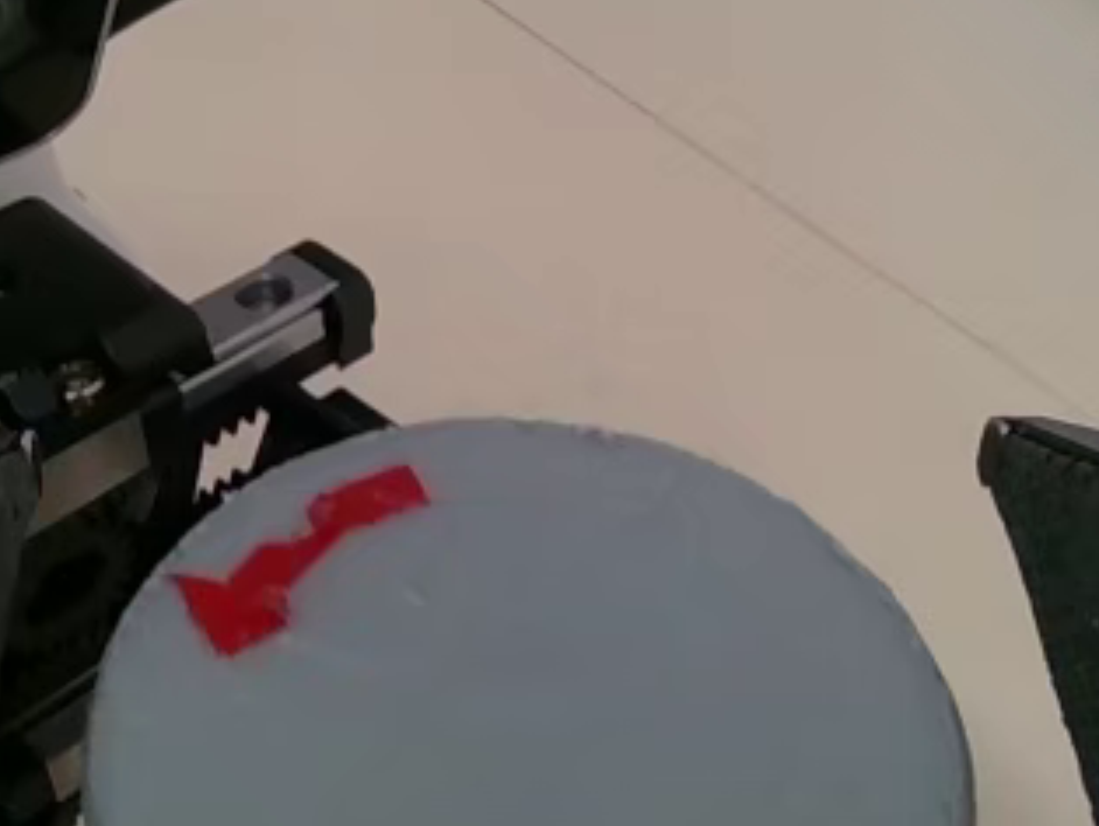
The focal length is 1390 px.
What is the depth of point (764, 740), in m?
0.07
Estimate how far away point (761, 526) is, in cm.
8.0
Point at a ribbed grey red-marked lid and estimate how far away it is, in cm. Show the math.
Pixel: (537, 792)
Endpoints: (89, 806), (971, 806)
Size in pixels = 971 - 89 = 882 px
Real size: about 4.4 cm
Distance = focal length * real size / size in pixels = 1390 * 4.4 / 882 = 6.9 cm
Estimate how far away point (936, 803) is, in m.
0.07
